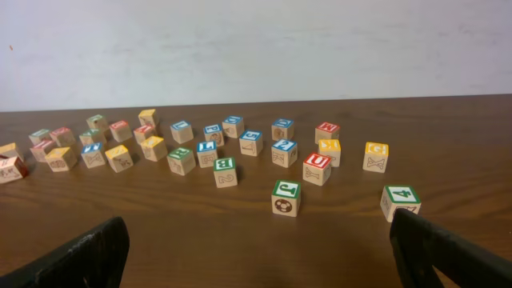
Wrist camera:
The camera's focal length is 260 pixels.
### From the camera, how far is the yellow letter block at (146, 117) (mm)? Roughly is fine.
542mm

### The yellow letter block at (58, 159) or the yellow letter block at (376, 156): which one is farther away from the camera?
The yellow letter block at (58, 159)

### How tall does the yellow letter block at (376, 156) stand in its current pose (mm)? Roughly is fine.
32mm

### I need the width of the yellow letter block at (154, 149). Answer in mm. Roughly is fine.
41mm

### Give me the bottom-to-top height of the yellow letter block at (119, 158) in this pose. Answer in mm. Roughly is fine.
31mm

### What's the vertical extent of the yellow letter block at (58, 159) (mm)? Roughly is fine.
31mm

